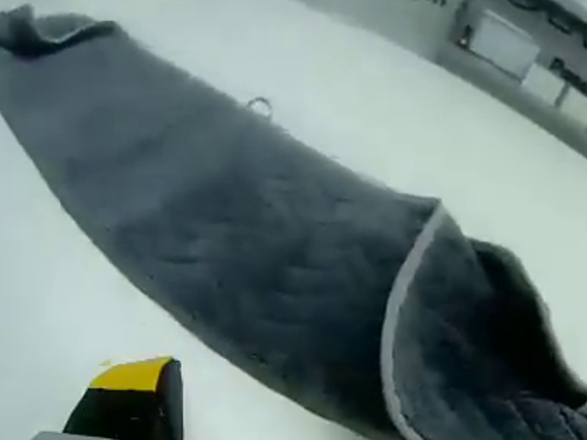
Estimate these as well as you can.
1. Is point x=275, y=128 more remote from the camera than point x=144, y=232?
yes
2. Can you see whether point x=418, y=116 or point x=163, y=190 is farther from the camera? Answer in a sentence.
The farther one is point x=418, y=116.
3. depth from camera for point x=289, y=194
[centimetres] A rough figure will do. Answer in a sentence.
The camera is 24 centimetres from point x=289, y=194.
4. Give me the depth of point x=582, y=133. [centimetres] A rough figure will do. Tell me briefly.
Maybe 156 centimetres.
5. the depth at point x=273, y=283? [centimetres] A rough figure will do. Tell me briefly.
Looks like 19 centimetres.
6. Using depth, how far is point x=275, y=128 from point x=582, y=133? [centimetres] A rough figure will do. Answer in a sentence.
It comes to 211 centimetres.
7. Based on this photo, what's the distance between point x=418, y=116 and point x=163, y=190? [centimetres] A rough figure will do. Tell me briefly.
Roughly 37 centimetres.
8. Please estimate how far point x=144, y=232 lies from point x=289, y=194. [centimetres] A rough figure will do. Tell me briefly.
10 centimetres
